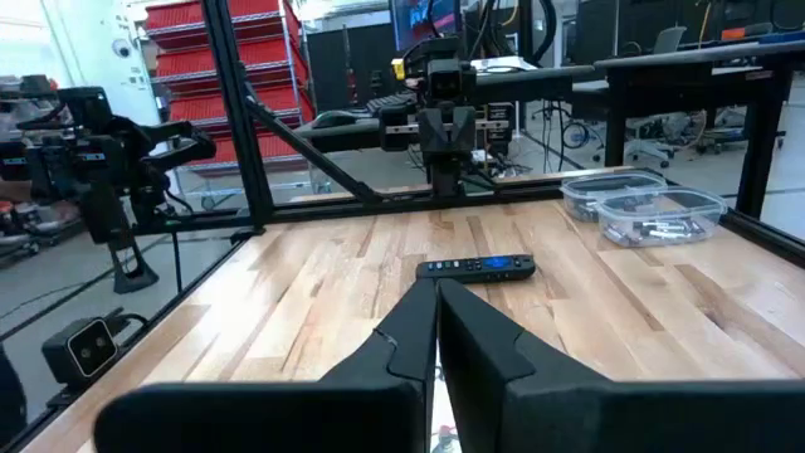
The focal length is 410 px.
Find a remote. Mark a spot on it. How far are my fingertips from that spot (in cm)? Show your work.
Where the fingertips would meet: pixel (439, 296), depth ≈ 10.9 cm
Remote: pixel (505, 268), depth ≈ 46.5 cm
Ahead = object depth - fingertip depth = 46.5 - 10.9 = 35.6 cm
Right of the fingertips ≈ 10.8 cm
Down from the fingertips ≈ 2.9 cm
Distance = √(ahead² + right² + down²) = √(35.6² + 10.8² + 2.9²) = 37.3 cm
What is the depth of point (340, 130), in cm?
107.2
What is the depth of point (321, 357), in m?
0.388
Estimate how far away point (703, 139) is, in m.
3.656
